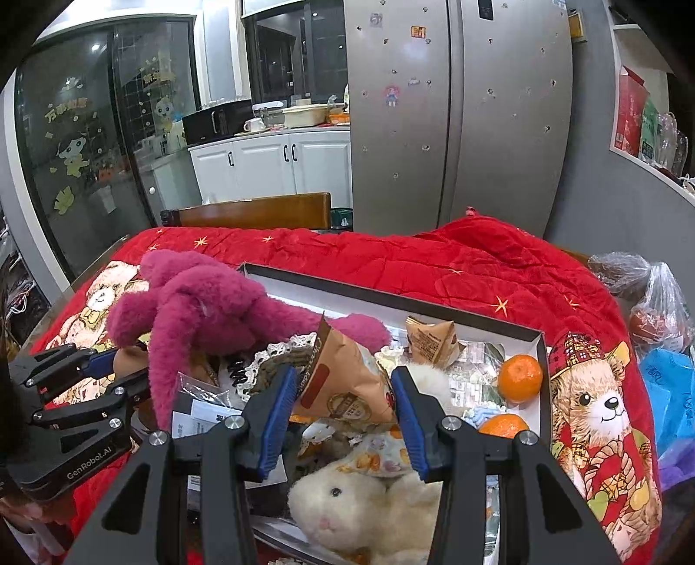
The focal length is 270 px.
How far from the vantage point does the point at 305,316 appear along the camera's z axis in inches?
6.66

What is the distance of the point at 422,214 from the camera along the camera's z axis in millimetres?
1071

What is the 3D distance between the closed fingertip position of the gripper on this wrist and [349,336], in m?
0.049

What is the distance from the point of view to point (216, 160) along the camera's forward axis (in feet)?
5.069

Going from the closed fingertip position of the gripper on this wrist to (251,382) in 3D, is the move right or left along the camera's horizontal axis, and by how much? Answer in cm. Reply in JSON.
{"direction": "left", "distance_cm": 5.3}

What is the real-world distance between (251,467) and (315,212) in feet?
1.522

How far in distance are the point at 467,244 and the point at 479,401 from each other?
0.233 meters

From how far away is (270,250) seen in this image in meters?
0.354

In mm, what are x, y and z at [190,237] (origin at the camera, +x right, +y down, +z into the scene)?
(-273, -114, 418)

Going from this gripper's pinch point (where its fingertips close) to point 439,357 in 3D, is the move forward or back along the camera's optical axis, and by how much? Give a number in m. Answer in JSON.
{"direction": "forward", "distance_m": 0.055}

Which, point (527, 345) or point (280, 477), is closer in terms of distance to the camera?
point (280, 477)

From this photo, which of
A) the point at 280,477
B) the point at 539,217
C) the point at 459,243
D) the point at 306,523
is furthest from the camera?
the point at 539,217

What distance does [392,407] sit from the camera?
4.13 inches

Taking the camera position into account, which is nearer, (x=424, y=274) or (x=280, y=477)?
(x=280, y=477)

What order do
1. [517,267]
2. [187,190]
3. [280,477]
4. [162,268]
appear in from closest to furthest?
[280,477], [162,268], [517,267], [187,190]

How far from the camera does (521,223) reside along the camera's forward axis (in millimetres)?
917

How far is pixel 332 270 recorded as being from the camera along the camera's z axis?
1.044 ft

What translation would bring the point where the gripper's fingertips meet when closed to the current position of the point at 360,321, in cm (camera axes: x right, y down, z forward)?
(1.2, -2.1, 6.6)

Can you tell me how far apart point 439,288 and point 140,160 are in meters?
2.113

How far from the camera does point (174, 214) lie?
536mm

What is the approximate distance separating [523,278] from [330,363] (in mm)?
303

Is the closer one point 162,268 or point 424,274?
point 162,268

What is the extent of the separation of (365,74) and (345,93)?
65.7 centimetres

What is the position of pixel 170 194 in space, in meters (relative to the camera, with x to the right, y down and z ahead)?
(-1.361, -0.838, 1.686)

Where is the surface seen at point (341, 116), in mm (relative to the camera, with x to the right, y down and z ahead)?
(-2, -1092, 1318)

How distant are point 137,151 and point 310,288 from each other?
2.036 metres

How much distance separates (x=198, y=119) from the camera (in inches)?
53.05
